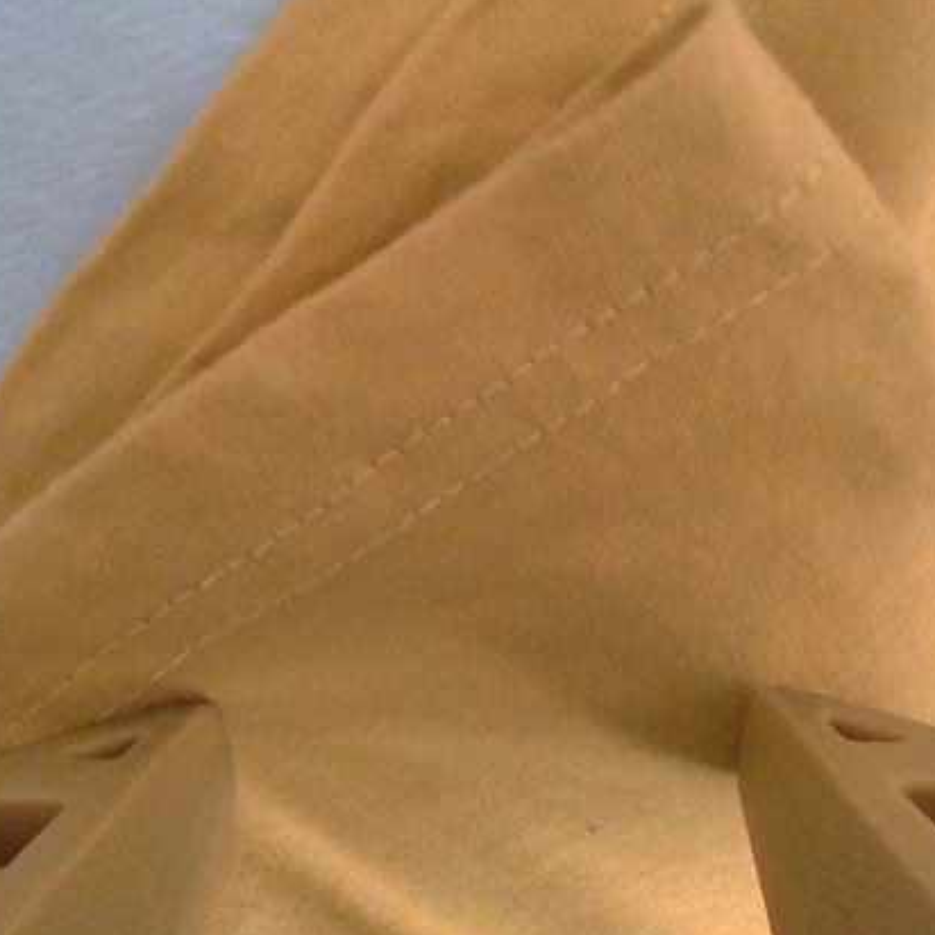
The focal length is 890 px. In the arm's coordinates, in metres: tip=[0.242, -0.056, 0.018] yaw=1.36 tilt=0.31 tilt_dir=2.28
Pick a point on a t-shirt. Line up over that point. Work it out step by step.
T-shirt: at (613, 441)
Going straight down, the gripper lands at: (472, 727)
Error right in the picture ≈ 0.014 m
Error up in the picture ≈ 0.032 m
Picture right, in the arm's axes = (cos(yaw), sin(yaw)) = (cos(1.36), sin(1.36)) = (0.209, 0.978)
Picture up, in the arm's axes = (-sin(yaw), cos(yaw)) = (-0.978, 0.209)
Move = error right · picture right + error up · picture up = 0.014 · (0.209, 0.978) + 0.032 · (-0.978, 0.209) = (-0.028, 0.020) m
Goal = tip + move = (0.242, -0.056) + (-0.028, 0.020) = (0.214, -0.036) m
Length of the move = √((-0.028)² + 0.020²) = 0.034 m
Lined up already (within 0.02 m)? 0.034 ≥ 0.02, so no
